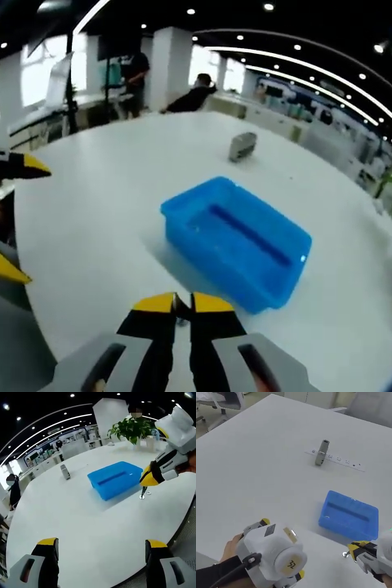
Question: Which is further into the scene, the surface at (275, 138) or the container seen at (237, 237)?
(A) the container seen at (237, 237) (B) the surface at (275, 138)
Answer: B

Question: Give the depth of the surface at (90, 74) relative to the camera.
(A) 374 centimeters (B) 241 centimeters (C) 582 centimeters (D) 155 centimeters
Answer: B

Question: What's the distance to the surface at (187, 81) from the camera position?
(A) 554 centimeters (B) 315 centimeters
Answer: B

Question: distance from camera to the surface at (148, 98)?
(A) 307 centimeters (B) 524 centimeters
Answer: A

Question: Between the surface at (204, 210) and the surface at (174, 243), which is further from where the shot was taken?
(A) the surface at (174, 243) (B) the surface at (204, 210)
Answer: B

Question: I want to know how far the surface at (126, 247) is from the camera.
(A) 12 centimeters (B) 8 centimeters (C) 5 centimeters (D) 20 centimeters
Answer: D

